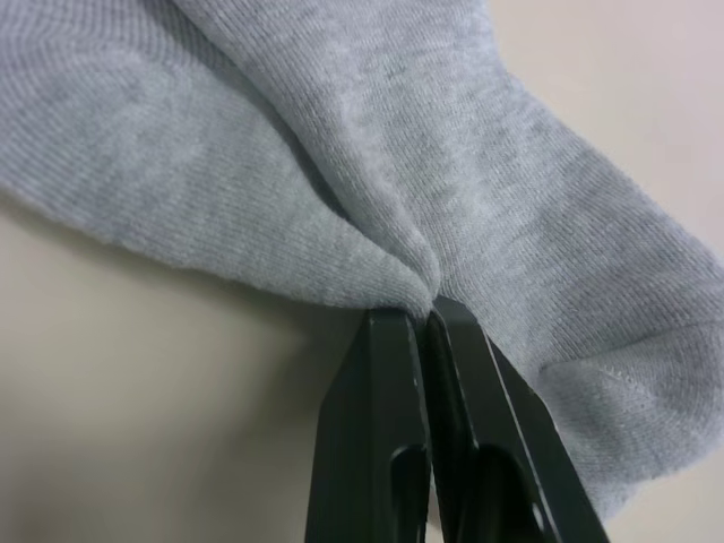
Tell me the distance between the camera and pixel (703, 428). Roughly is fine. Don't use digits.
Nine centimetres.

Is the camera closer to pixel (325, 253) than to pixel (526, 121)?
Yes.

Find the depth of pixel (59, 125). Roughly is fine. Don't use digits.
Six centimetres.

Depth to pixel (112, 303), please. Roughly is fine. Don't use digits.
Eight centimetres.

Give an estimate of the distance between pixel (703, 428) and pixel (112, 303). Roughly is fine. Don't use digits.
Eleven centimetres.

What's the as-the-crow-flies distance from pixel (59, 125) to pixel (406, 66)? Roughly is fine. Don't use digits.
Six centimetres.

Need depth of pixel (423, 308) from the camera. Roughly is fine. Don't use digits.
Eight centimetres.

In three-dimensional space, how far apart are pixel (423, 308) and pixel (325, 253)? Roughly is fine. Don't use digits.
Two centimetres.

